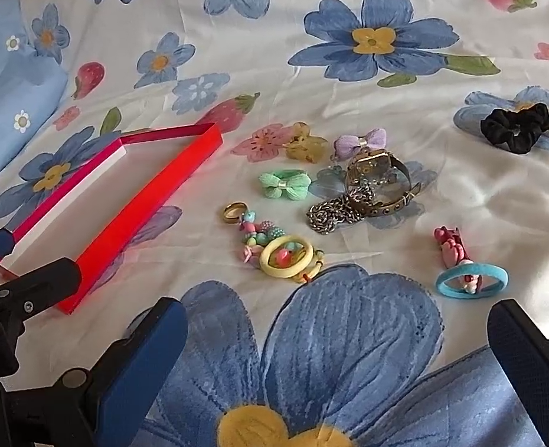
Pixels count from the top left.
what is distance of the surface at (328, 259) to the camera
around 0.243 m
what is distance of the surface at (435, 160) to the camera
around 0.298 m
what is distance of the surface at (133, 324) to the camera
around 0.240 m
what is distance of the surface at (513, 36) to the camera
around 0.449 m
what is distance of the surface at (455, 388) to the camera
around 0.146 m
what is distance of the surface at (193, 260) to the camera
around 0.279 m
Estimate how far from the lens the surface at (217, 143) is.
around 0.443 m
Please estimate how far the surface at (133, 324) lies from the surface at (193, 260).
around 0.070 m
